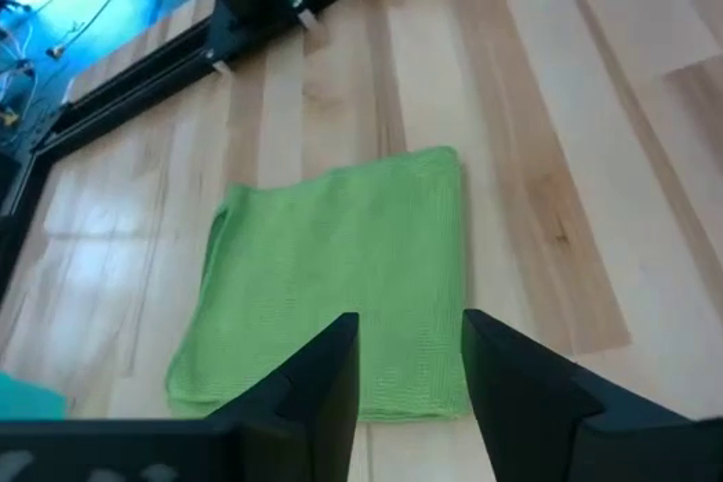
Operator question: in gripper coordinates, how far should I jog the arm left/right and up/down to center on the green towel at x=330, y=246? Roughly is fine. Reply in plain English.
You'd move 4 cm to the left and 4 cm down.
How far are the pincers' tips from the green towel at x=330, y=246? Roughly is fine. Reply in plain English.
Something like 20 cm.
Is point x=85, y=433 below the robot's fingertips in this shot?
Yes.
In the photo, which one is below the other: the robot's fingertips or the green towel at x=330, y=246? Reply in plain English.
The robot's fingertips appear below the green towel at x=330, y=246 in the photo.
